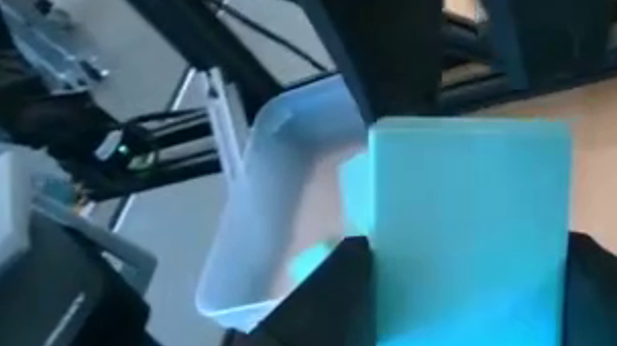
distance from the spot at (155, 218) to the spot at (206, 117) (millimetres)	1659
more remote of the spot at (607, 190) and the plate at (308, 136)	Not in the image
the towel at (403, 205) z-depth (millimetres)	Not in the image
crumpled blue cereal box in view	False
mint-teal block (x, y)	(459, 304)
